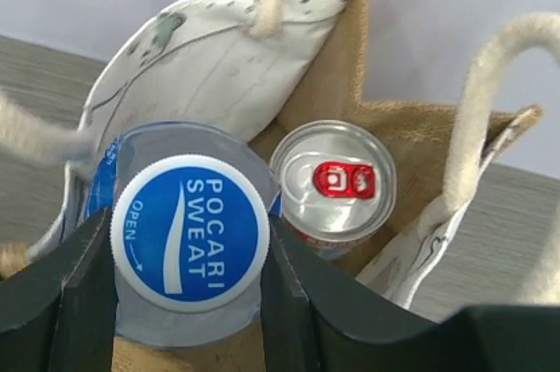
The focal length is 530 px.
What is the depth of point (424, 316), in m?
0.320
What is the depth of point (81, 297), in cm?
9.7
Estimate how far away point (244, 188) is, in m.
0.123
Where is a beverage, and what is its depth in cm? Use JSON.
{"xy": [189, 190], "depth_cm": 12.1}
